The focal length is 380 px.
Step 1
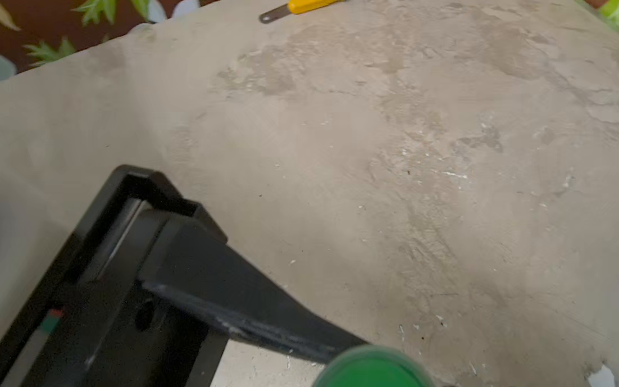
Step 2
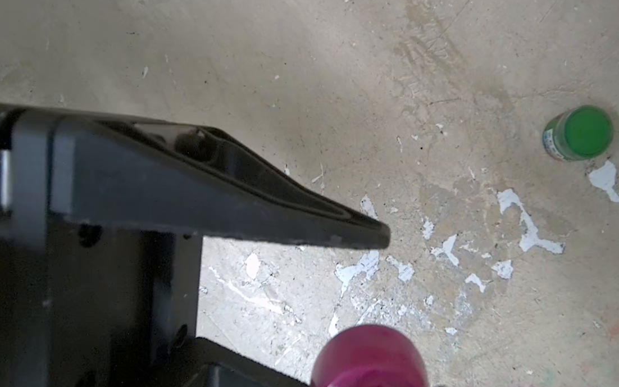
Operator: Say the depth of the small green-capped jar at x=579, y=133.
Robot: about 22.5 centimeters
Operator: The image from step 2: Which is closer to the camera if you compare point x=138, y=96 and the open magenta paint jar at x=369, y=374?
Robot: the open magenta paint jar at x=369, y=374
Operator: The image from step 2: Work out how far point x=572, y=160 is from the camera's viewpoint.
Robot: about 23.7 centimeters
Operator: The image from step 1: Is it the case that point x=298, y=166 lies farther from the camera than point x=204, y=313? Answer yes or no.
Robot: yes
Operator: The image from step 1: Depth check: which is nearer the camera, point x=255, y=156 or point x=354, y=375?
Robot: point x=354, y=375
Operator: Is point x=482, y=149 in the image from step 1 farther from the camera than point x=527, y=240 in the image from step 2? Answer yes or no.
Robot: yes
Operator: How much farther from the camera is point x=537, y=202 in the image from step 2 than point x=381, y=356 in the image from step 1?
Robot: 17.4 centimeters
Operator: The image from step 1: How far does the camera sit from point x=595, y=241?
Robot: about 30.4 centimeters
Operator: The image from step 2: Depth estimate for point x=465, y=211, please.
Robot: about 27.3 centimeters
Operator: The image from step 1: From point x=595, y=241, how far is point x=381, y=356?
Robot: about 32.3 centimeters
